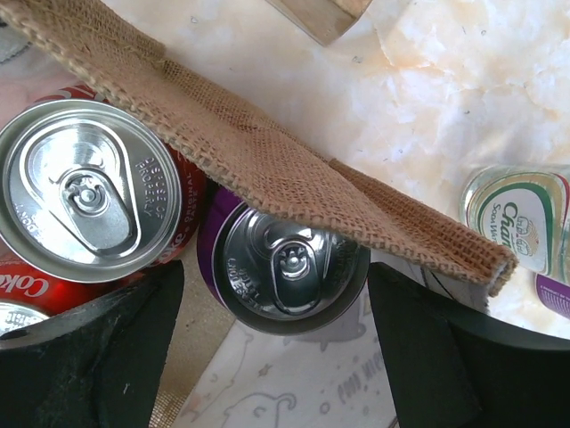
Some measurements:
Q: Left/right offset of the purple can at [553, 293] with respect to the end effector in cm?
A: right by 20 cm
Q: Still short of the green-capped bottle at [515, 205] after the jaws advance 7 cm straight ahead?
A: no
Q: whats the distance to the red can at [192, 178] from the gripper fingers
Answer in cm.
A: 6 cm
Q: How far laterally do the gripper fingers have to travel to be aligned with the green-capped bottle at [515, 205] in cm?
A: right by 14 cm
Q: What forward distance along the gripper's pointing direction separates the fingertips from the purple can at [553, 293] in cm?
A: 4 cm
